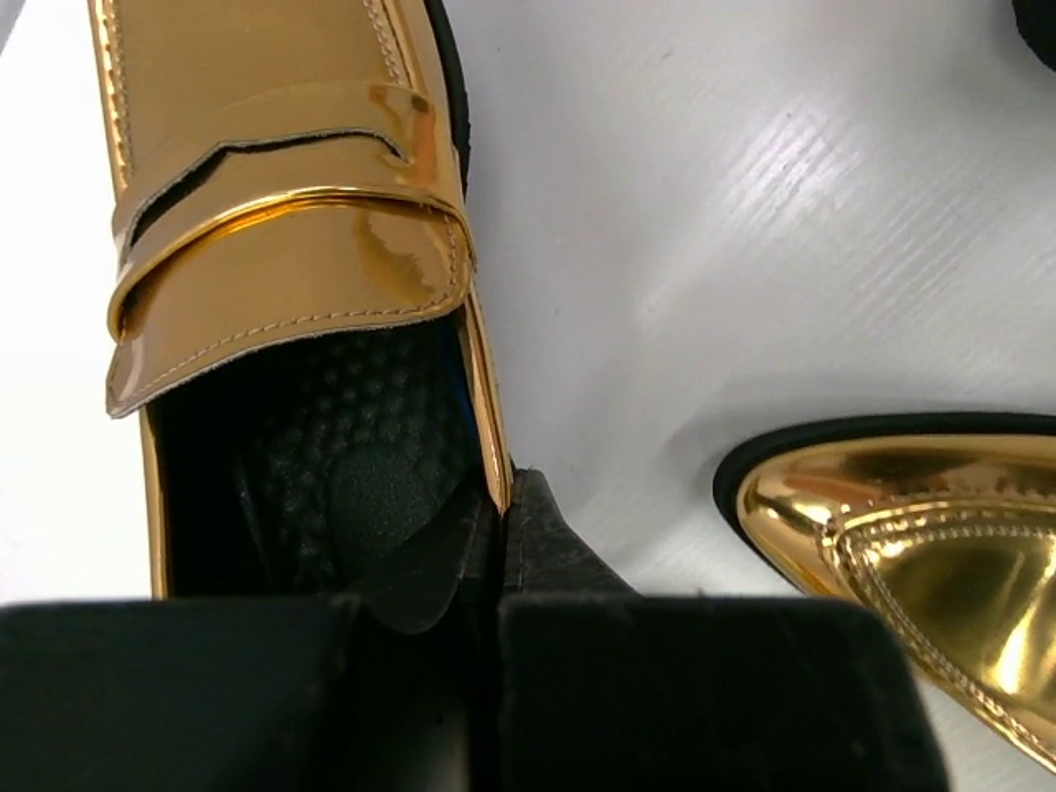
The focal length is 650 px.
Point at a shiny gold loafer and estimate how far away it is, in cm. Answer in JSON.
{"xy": [302, 367], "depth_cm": 16.6}
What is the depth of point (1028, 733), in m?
0.174
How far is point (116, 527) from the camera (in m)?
0.326
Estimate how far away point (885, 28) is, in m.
0.199
